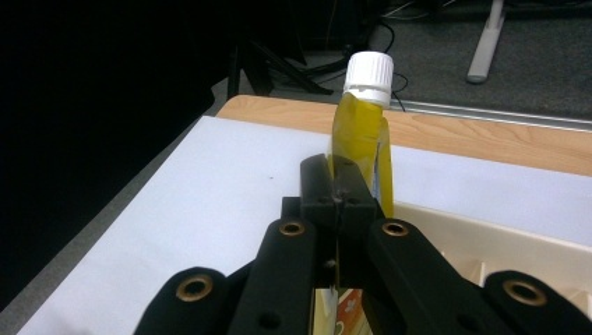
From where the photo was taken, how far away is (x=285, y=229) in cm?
7.5

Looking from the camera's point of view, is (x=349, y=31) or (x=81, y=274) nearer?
(x=81, y=274)

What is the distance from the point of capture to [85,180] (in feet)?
3.70

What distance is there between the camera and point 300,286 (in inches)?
2.17

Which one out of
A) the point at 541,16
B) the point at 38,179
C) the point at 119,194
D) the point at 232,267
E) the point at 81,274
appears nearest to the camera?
the point at 232,267

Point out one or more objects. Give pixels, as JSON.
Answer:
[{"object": "white cap", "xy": [370, 69]}, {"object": "yellow pouch", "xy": [360, 143]}]

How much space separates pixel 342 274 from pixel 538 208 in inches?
10.85

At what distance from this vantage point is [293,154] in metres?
0.39

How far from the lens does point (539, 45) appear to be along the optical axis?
1.35 m

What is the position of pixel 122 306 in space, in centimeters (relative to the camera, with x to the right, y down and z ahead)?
(-18.4, 14.8, 32.1)

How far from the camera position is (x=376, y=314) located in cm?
6.9

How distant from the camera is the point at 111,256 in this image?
14.48 inches

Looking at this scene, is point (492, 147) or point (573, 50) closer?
point (492, 147)

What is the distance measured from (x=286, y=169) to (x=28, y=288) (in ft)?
4.34

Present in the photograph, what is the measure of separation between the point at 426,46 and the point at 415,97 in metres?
0.39

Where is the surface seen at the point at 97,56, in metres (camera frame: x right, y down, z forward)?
(-0.693, -0.386, 1.051)

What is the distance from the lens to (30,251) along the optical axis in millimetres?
1039

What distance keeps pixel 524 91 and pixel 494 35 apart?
1.145ft
